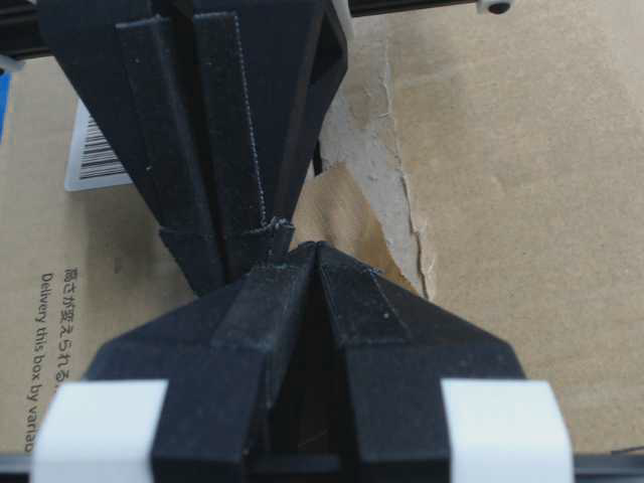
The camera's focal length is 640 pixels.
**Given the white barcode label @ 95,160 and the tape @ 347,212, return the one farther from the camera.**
The white barcode label.

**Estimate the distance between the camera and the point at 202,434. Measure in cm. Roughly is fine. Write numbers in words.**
Six centimetres.

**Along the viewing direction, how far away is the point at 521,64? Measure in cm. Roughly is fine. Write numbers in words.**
Seventeen centimetres.

